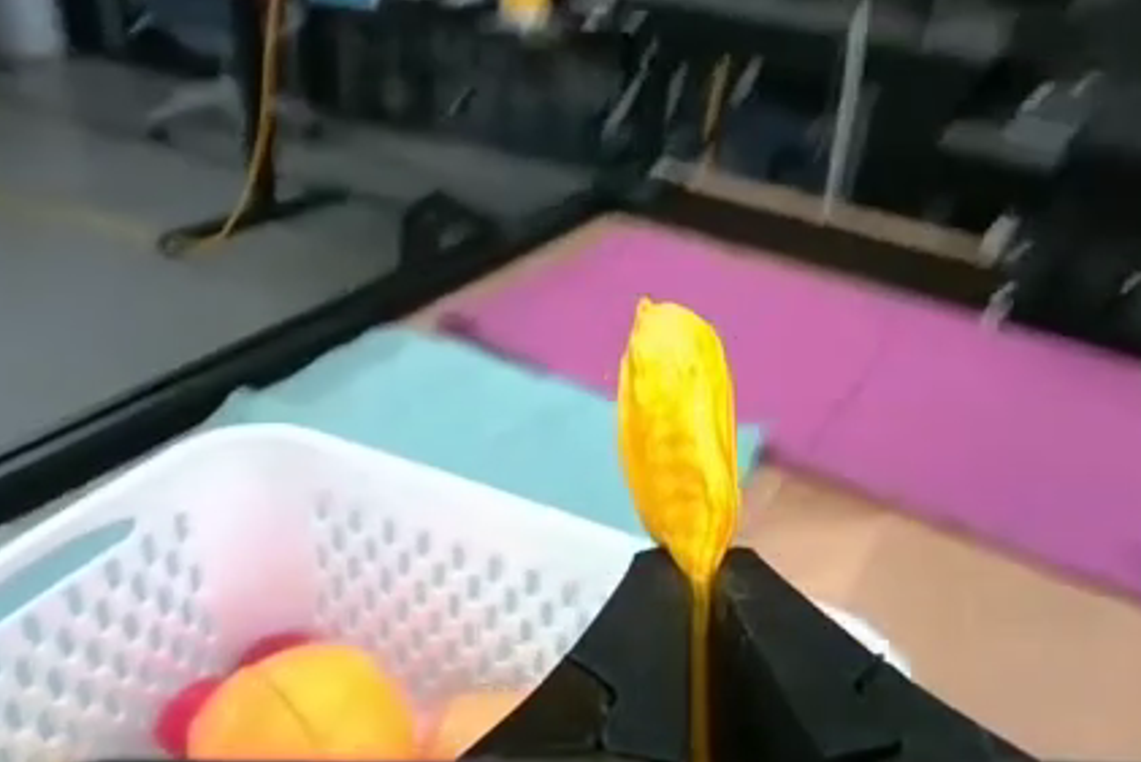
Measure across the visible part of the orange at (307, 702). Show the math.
Physical size ≈ 4.8 cm
Edge pixels: (207, 702), (407, 702)
Apparent size = 407 - 207 = 200 px
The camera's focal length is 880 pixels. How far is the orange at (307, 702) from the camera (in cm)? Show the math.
Depth = focal length × physical size / apparent size = 880 × 4.8 / 200 = 21.1 cm
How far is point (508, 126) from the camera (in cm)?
367.4
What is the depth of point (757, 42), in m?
0.970
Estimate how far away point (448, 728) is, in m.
0.228
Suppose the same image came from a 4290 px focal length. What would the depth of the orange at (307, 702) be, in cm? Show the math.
Depth = focal length × physical size / apparent size = 4290 × 4.8 / 200 = 103.0 cm
